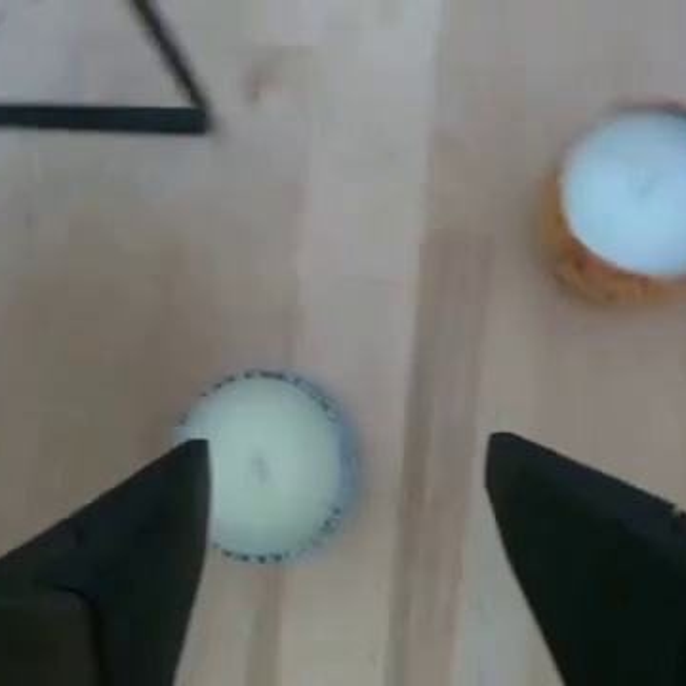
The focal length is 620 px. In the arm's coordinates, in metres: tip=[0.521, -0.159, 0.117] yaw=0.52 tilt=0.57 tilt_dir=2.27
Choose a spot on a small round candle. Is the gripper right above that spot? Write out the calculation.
Small round candle: at (263, 467)
Spot straight below the gripper: (352, 468)
Offset right in the image ≈ -0.028 m
Offset up in the image ≈ 0.000 m
Image right, in the arm's axes = (cos(yaw), sin(yaw)) = (cos(0.52), sin(0.52)) = (0.868, 0.497)
Image up, in the arm's axes = (-sin(yaw), cos(yaw)) = (-0.497, 0.868)
Move = offset right × image right + offset up × image up = -0.028 × (0.868, 0.497) + 0.000 × (-0.497, 0.868) = (-0.024, -0.014) m
Target = tip + move = (0.521, -0.159) + (-0.024, -0.014) = (0.497, -0.173) m
Length of the move = √((-0.024)² + (-0.014)²) = 0.028 m
Lined up (within 0.02 m)? 0.028 ≥ 0.02, so no
